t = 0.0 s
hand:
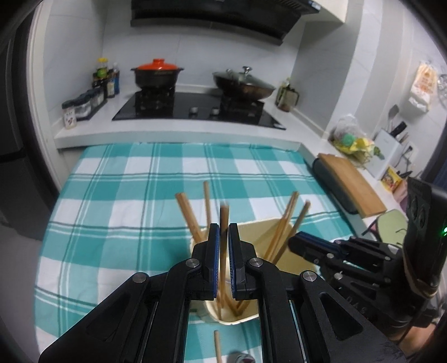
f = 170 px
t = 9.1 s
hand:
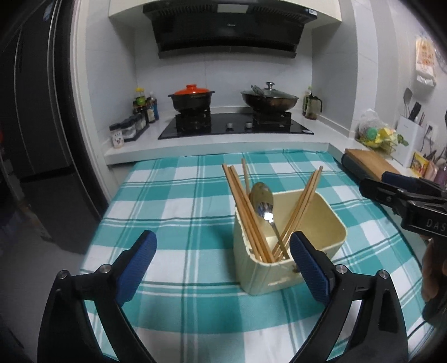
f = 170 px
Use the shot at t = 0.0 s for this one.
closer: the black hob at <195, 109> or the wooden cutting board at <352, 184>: the wooden cutting board
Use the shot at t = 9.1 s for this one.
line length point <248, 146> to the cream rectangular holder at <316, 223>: 45.5 cm
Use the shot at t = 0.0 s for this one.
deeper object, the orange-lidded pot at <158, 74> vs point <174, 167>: the orange-lidded pot at <158, 74>
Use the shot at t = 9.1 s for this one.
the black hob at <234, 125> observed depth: 83.6 cm
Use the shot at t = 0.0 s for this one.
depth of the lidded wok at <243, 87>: 65.3 cm
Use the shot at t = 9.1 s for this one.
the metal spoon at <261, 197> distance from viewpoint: 27.0 cm
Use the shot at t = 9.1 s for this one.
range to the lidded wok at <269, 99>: 73.3 cm
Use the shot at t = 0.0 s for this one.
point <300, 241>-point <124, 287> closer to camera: point <124, 287>
